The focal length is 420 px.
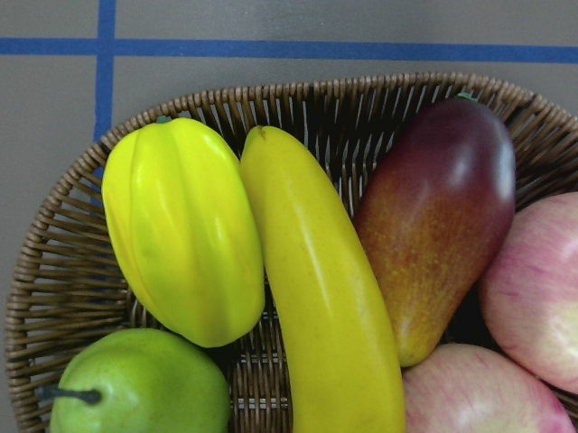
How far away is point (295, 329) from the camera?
0.158 metres

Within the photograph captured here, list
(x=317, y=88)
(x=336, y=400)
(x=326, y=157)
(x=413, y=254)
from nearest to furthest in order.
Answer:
1. (x=336, y=400)
2. (x=413, y=254)
3. (x=317, y=88)
4. (x=326, y=157)

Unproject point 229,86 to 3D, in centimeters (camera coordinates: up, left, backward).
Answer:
(7.5, 3.5, -24.2)

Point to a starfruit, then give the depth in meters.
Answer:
(185, 225), 0.159 meters

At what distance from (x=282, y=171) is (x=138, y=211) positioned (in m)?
0.058

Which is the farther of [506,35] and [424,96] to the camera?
[506,35]

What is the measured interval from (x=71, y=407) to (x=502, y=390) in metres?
0.163

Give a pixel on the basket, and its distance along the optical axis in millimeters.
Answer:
[54, 270], 202 millimeters

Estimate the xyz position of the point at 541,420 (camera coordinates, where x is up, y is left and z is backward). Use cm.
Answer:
(-8.1, -9.8, -16.2)

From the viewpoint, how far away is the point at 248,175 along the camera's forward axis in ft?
0.585

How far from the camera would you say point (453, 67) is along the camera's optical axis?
244 millimetres

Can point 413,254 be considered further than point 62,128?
No

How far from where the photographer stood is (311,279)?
0.155 metres

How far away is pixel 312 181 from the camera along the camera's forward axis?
0.170 metres

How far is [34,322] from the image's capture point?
7.82 inches

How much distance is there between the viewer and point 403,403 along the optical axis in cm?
15.7

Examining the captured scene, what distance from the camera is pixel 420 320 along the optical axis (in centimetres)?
17.7

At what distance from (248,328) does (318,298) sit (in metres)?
0.051

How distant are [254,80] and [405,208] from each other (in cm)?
12.1

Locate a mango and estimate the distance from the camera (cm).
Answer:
(442,235), 17.2 cm
